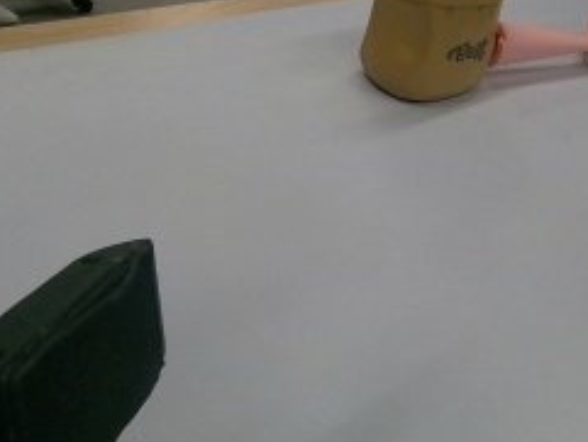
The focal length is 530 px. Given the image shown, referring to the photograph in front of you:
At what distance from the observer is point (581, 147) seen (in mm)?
297

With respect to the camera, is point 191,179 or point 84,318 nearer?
point 84,318

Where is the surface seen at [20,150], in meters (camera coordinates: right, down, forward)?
(-0.131, -0.034, 0.271)

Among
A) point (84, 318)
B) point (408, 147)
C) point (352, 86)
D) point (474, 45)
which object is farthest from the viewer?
point (352, 86)

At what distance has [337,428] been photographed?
0.162 m

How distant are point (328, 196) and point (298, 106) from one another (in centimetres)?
8.8

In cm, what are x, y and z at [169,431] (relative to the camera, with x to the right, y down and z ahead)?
(-3.7, 6.3, 16.2)

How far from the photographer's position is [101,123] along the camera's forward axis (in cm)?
29.4

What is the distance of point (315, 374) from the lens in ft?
0.579

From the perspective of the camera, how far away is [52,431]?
2.55 inches

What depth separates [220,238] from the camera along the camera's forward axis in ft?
0.747

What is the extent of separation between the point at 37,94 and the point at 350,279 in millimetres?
217

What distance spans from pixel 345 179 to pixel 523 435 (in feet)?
0.471

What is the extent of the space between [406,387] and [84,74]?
27.0 cm

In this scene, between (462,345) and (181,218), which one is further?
(181,218)

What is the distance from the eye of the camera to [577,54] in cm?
40.3

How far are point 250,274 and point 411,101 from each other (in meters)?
0.176

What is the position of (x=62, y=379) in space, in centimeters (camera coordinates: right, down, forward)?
(-2.7, 1.9, 6.6)

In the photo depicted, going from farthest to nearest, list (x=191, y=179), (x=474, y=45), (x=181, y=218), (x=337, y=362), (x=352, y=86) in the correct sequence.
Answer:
(x=352, y=86) > (x=474, y=45) > (x=191, y=179) > (x=181, y=218) > (x=337, y=362)

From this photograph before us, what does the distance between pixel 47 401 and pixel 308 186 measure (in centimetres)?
20.0

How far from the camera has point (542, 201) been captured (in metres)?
0.255

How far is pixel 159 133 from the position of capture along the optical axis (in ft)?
0.949

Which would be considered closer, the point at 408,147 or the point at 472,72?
the point at 408,147
